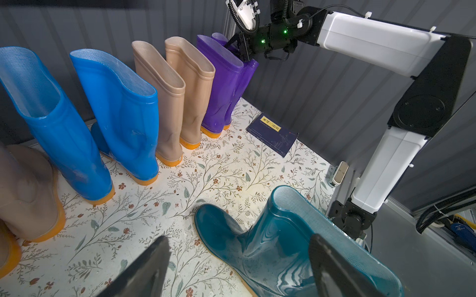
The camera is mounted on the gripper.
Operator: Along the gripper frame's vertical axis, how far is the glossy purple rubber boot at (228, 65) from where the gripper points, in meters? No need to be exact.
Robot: up: 0.07 m
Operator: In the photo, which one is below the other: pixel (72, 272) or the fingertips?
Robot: pixel (72, 272)
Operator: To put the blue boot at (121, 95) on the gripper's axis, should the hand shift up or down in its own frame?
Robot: up
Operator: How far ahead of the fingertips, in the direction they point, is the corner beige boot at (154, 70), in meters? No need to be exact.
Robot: around 0.28 m
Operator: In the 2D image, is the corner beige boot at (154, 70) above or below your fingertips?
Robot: above
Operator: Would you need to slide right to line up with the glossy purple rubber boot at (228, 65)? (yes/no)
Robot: no
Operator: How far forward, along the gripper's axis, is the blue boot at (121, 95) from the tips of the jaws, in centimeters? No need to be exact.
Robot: around 23 cm
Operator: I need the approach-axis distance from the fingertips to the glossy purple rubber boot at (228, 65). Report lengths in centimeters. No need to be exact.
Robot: around 40 cm
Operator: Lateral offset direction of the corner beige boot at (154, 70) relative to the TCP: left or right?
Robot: left
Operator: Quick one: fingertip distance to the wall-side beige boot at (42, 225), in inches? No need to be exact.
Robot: around 16 in
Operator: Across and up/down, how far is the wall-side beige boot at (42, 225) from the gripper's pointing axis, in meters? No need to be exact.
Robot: left: 0.35 m, down: 0.16 m
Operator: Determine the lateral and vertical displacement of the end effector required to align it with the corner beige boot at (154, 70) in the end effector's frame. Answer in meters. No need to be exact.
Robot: left: 0.15 m, up: 0.07 m
